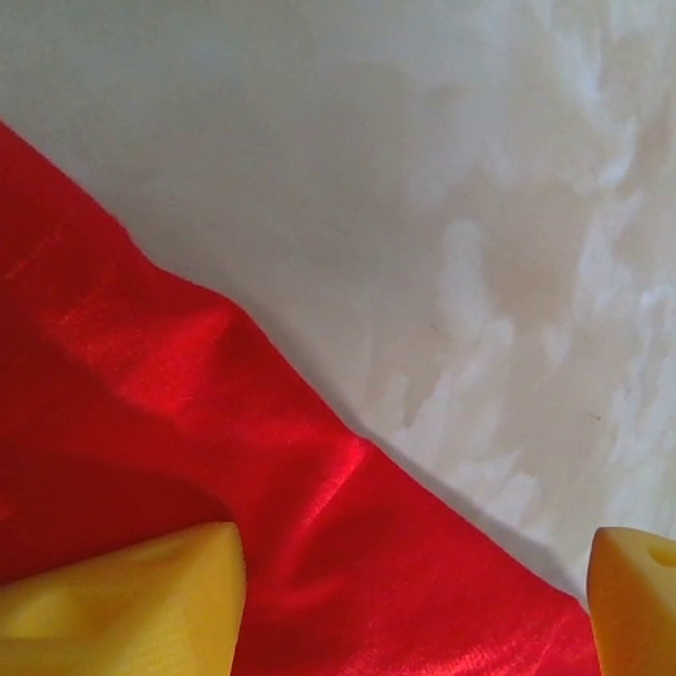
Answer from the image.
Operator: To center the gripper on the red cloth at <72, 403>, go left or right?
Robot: left
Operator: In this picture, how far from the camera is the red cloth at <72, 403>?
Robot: about 7.5 centimetres
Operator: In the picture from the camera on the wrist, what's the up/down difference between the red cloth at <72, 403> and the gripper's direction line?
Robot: up 3.1 centimetres
